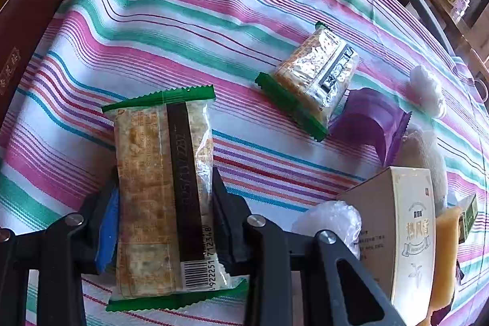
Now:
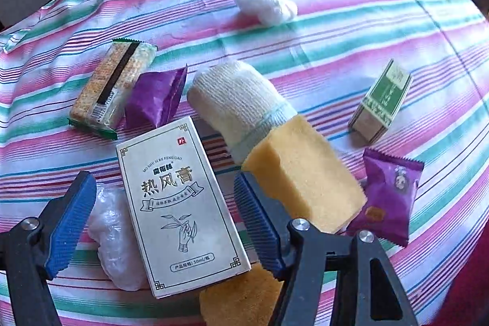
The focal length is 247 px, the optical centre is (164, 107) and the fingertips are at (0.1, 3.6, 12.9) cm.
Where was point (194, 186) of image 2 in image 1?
[427, 239]
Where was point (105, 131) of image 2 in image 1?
[317, 125]
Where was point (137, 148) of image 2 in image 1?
[406, 182]
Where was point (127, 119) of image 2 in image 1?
[335, 125]
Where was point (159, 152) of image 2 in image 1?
[417, 195]
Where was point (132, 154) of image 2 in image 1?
[402, 186]
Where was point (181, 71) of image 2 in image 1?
[406, 115]
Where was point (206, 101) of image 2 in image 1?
[421, 159]
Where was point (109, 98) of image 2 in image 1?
[331, 89]
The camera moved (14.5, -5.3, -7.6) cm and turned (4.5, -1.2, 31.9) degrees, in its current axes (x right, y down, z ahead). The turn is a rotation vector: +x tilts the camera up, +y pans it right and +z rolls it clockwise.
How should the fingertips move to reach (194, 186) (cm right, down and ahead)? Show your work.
Match in image 1: (427, 239)
Lens distortion: too large to triangulate
Depth by eye ≈ 12.6 cm
Right of the camera ≈ 1.6 cm
Down from the camera ≈ 4.2 cm
From the fingertips = (right, down, depth) − fingertips = (1.6, 4.2, 12.6) − (0.1, 3.6, 12.9) = (1.5, 0.6, -0.3) cm
Would closing now pinch that exact spot? yes
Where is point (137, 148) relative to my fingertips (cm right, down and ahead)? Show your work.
Match in image 1: (406, 182)
Lens distortion: too large to triangulate
Depth by eye ≈ 14.8 cm
Right of the camera = (x − centre x) × depth / focal length = (137 − 164) × 14.8 / 247 = -1.6 cm
Down from the camera = (y − centre y) × depth / focal length = (148 − 107) × 14.8 / 247 = 2.5 cm
From the fingertips = (right, down, depth) − fingertips = (-1.6, 2.5, 14.8) − (0.1, 3.6, 12.9) = (-1.7, -1.1, 1.9) cm
Would closing now pinch that exact spot? no
